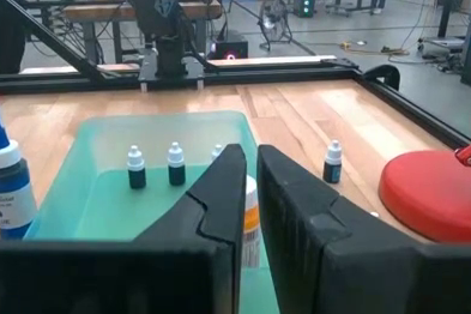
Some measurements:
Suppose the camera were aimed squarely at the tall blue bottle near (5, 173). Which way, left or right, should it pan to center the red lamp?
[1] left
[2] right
2
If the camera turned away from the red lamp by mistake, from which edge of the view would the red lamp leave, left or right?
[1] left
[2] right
2
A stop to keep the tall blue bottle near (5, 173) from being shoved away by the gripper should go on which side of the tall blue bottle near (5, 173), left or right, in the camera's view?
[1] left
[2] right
1
